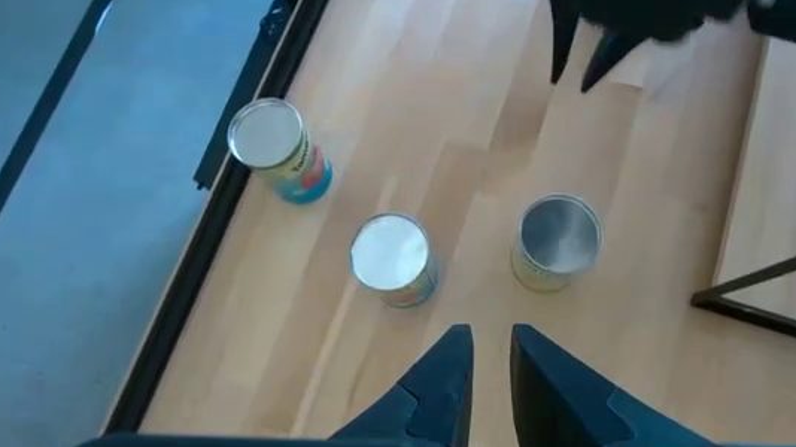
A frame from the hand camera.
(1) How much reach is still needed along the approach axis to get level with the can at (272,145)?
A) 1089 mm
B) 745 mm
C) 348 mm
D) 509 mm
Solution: C
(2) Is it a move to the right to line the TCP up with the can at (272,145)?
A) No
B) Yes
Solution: A
